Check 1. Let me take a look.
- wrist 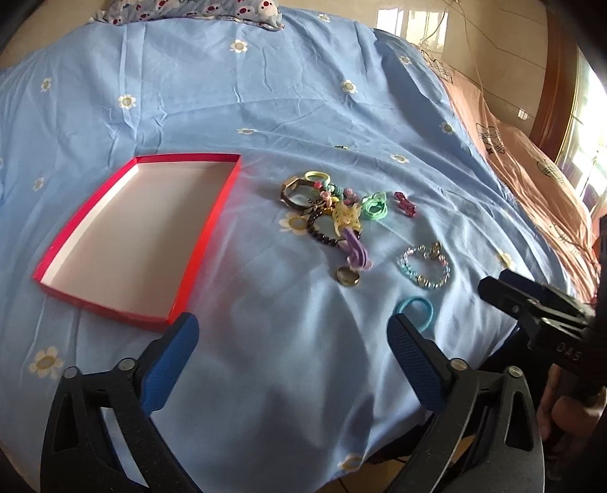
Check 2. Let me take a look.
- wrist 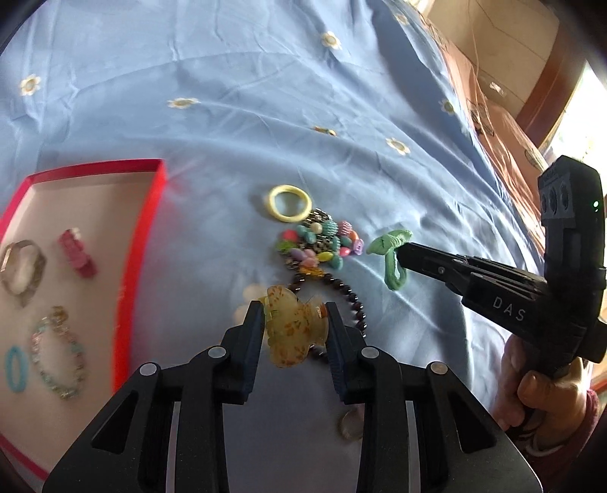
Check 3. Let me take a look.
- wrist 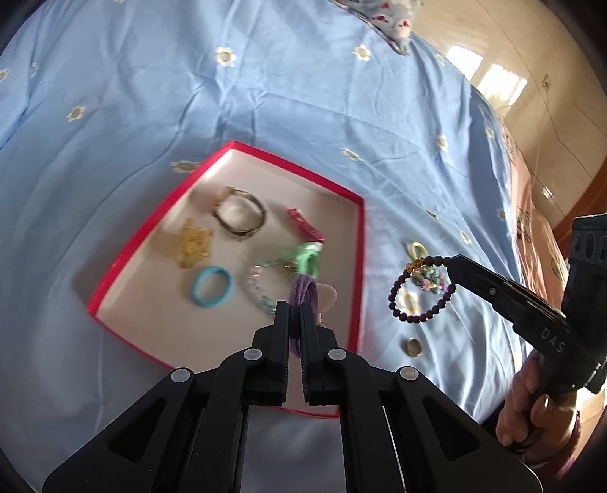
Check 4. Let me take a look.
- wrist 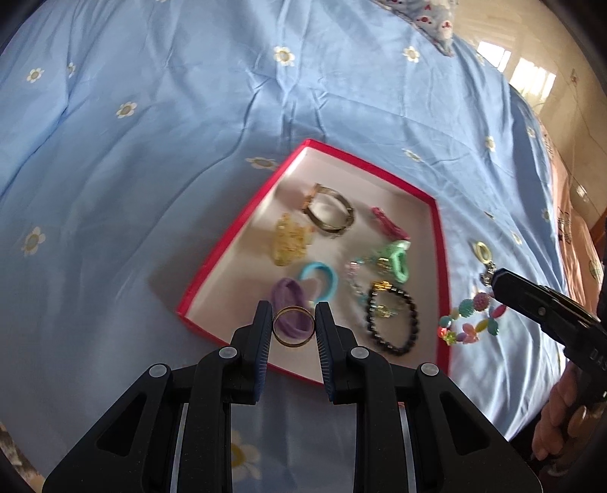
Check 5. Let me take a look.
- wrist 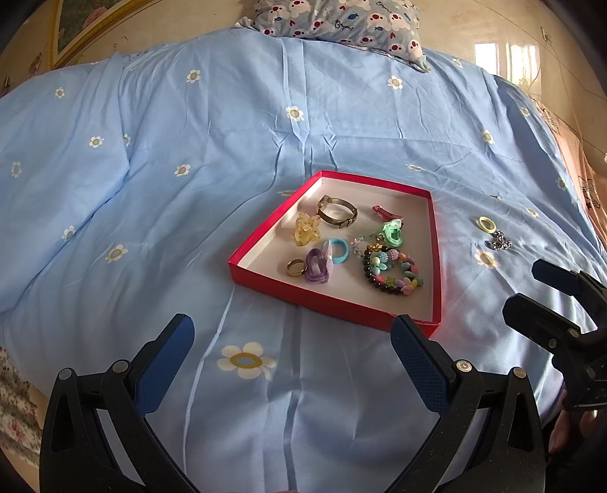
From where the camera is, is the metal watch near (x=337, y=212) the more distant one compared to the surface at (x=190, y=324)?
yes

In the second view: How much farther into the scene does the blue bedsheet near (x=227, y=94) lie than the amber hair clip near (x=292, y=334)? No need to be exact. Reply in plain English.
Just about 18 cm.

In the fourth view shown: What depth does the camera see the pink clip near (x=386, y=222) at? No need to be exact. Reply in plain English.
26 cm, roughly.

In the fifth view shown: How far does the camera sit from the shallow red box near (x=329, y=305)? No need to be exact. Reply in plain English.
I'd say 20 cm.

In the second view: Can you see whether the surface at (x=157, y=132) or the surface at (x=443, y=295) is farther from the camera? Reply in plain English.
Farther: the surface at (x=157, y=132)

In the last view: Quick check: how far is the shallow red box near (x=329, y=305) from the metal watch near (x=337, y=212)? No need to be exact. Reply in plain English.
It's about 19 cm.

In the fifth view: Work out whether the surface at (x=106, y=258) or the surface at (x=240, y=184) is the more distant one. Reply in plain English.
The surface at (x=240, y=184) lies farther out.

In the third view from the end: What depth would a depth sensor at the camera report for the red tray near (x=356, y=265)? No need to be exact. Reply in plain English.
26 cm, roughly.

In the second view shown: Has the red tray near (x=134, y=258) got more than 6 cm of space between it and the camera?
yes

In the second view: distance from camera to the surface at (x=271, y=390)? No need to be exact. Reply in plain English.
Close to 12 cm.

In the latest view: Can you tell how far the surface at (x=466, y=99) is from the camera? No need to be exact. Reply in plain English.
Looks like 46 cm.

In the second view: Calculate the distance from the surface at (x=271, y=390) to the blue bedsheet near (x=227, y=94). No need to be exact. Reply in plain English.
About 36 cm.

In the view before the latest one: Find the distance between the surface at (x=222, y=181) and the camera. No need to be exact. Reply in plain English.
Roughly 24 cm.

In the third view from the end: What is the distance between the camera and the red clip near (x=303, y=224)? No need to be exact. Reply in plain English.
Roughly 27 cm from the viewpoint.

